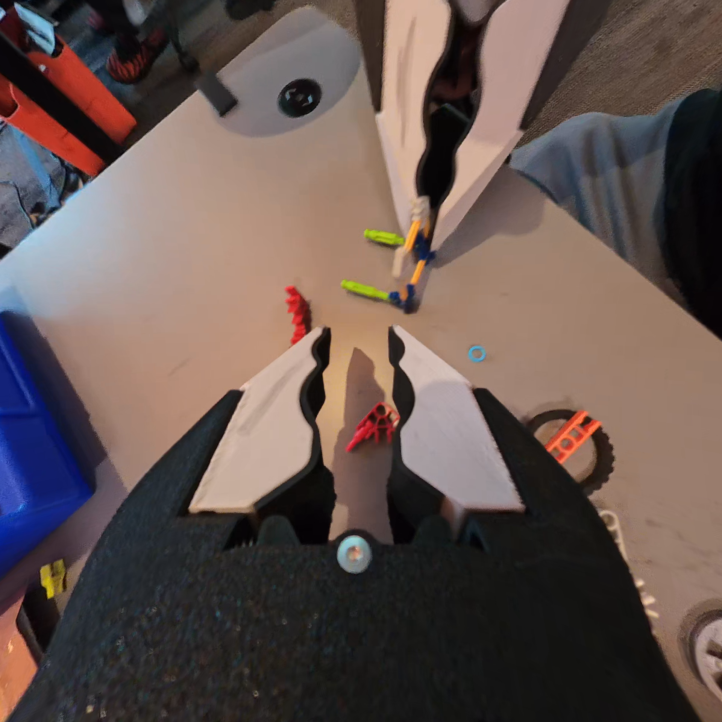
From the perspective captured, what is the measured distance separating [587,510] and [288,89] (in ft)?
1.048

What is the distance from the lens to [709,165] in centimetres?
25.5

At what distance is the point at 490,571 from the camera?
4.9 cm

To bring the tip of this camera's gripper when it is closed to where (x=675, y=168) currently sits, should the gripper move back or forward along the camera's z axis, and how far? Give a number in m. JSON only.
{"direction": "forward", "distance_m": 0.144}

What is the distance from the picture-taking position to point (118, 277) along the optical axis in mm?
235

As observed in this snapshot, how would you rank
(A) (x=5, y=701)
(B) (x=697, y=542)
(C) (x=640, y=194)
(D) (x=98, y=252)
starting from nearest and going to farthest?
(B) (x=697, y=542), (A) (x=5, y=701), (D) (x=98, y=252), (C) (x=640, y=194)

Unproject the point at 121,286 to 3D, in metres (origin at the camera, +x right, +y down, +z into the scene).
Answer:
(-0.185, -0.058, 0.234)

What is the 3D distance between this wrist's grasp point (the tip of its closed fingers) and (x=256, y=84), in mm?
244

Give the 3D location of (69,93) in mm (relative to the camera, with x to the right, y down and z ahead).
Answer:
(-1001, -919, 1041)

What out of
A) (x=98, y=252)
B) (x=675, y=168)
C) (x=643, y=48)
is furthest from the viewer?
(x=643, y=48)

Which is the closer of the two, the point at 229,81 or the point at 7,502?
the point at 7,502

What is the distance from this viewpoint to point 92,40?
1.344 metres

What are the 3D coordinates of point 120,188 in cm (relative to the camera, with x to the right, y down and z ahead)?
(-19.9, -14.3, 25.0)

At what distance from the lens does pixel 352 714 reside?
1.44 inches

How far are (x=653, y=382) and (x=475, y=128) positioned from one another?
0.527 ft

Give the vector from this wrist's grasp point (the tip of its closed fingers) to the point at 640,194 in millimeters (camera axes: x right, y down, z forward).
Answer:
(294, -160, 167)

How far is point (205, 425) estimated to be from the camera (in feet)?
0.267

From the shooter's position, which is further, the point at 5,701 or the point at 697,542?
the point at 5,701

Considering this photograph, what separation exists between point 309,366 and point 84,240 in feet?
0.890

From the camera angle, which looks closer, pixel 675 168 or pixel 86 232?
pixel 86 232

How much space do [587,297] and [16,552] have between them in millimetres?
384

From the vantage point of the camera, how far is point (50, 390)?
228 mm

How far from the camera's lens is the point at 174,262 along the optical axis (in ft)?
0.753

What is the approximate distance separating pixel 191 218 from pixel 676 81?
1486 millimetres

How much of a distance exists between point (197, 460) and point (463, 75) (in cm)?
20.2

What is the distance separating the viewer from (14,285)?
0.251 m

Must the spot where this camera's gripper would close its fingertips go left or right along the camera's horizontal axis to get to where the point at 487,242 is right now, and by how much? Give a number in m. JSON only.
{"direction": "right", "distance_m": 0.080}
